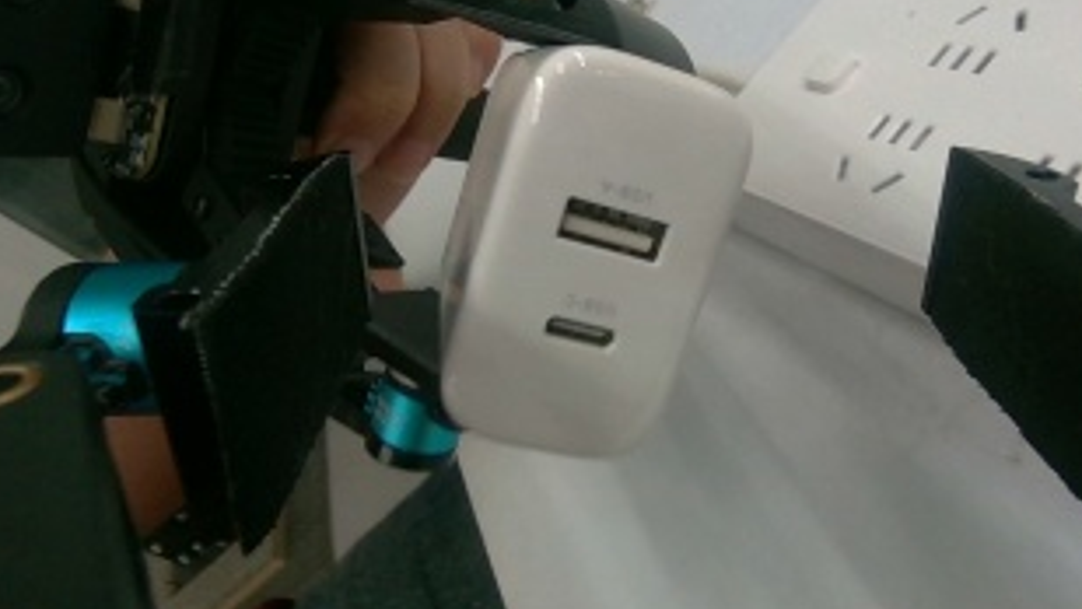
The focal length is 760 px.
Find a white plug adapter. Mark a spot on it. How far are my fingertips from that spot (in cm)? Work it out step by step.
Where the fingertips would meet: pixel (647, 281), depth ≈ 11.2 cm
White plug adapter: pixel (618, 141), depth ≈ 10.4 cm
Forward = object depth - fingertip depth = 10.4 - 11.2 = -0.8 cm
Right of the fingertips ≈ -0.5 cm
Down from the fingertips ≈ -2.0 cm
Distance = √(forward² + right² + down²) = √((-0.8)² + (-0.5)² + (-2.0)²) = 2.2 cm
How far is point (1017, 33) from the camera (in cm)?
18.4
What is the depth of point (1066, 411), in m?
0.084
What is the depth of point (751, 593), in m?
0.171
